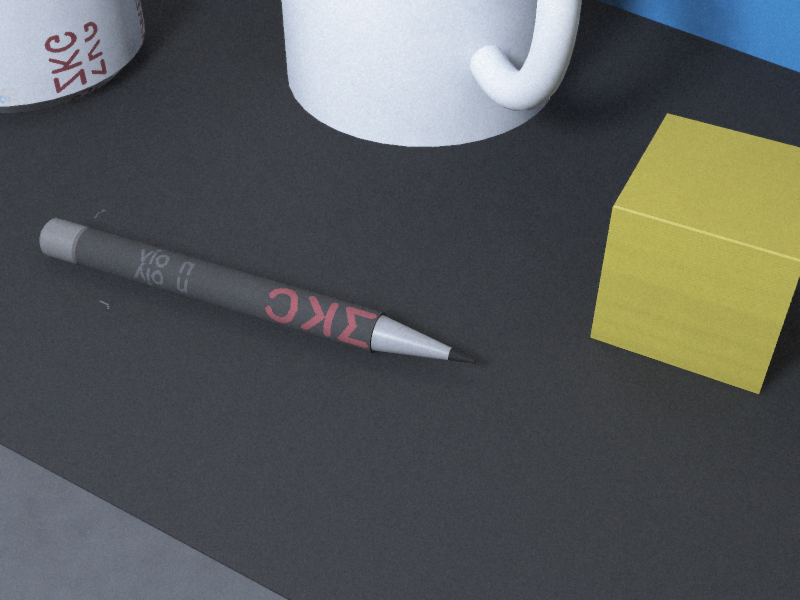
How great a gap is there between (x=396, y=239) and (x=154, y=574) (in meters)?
1.035

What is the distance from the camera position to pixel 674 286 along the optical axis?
223 mm

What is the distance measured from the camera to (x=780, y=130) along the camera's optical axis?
305 mm

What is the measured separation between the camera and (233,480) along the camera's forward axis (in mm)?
215

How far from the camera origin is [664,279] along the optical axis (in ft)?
0.733

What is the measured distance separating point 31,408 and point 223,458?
0.147ft

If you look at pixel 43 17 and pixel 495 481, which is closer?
pixel 495 481

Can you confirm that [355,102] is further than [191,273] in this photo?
Yes

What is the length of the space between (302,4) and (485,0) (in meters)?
0.051

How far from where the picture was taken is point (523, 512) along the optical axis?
0.686 ft

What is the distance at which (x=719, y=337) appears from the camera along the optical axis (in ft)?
0.742

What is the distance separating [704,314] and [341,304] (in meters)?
0.078

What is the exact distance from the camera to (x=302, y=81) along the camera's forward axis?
306mm

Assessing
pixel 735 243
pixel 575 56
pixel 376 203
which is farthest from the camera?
pixel 575 56

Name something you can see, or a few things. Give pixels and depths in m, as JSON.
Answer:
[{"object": "pen", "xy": [239, 291], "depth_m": 0.243}]

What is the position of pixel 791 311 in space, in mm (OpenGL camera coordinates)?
(92, -3, -250)

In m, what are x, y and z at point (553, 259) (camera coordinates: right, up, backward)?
(0.038, 0.010, -0.264)

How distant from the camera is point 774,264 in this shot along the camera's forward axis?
209 mm
